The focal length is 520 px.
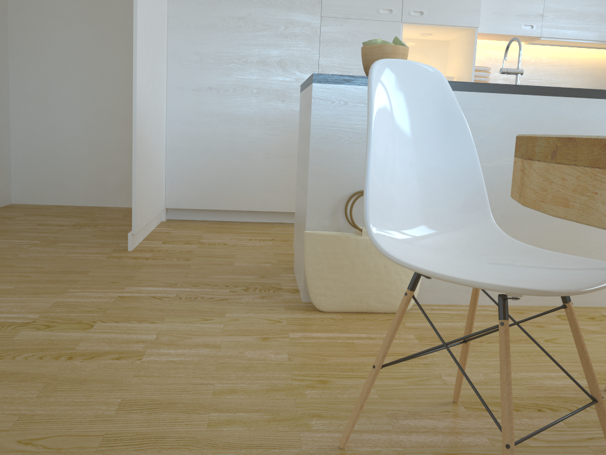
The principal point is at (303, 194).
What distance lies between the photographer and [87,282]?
2.35 m

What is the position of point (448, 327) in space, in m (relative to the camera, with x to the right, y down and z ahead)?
(0.56, 0.51, 2.00)

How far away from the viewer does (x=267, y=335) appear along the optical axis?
1.84m

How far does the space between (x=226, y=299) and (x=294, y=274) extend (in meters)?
0.52

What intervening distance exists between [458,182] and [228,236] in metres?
2.36

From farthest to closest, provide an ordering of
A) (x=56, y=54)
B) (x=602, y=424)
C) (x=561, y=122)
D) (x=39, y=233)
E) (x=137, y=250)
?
(x=56, y=54) → (x=39, y=233) → (x=137, y=250) → (x=561, y=122) → (x=602, y=424)

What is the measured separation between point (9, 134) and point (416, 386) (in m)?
4.05

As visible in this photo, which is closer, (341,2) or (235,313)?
(235,313)

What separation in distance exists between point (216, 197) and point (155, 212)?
523 mm

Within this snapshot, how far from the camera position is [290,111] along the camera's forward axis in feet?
12.8

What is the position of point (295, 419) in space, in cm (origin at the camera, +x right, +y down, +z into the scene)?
(-2, 57, 132)

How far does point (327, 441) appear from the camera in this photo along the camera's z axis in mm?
1228

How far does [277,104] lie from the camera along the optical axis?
3.88 m

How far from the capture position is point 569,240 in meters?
2.29

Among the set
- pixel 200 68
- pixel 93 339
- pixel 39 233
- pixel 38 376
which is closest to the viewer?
pixel 38 376

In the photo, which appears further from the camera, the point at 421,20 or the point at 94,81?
the point at 94,81

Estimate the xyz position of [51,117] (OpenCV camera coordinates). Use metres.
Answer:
(-2.07, -0.64, 4.33)

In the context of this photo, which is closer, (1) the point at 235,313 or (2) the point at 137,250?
(1) the point at 235,313

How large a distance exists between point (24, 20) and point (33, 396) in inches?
148

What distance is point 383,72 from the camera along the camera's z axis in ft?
3.98

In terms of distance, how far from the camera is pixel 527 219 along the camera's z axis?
89.0 inches

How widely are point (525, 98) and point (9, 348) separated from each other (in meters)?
2.13

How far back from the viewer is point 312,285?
2.08 metres
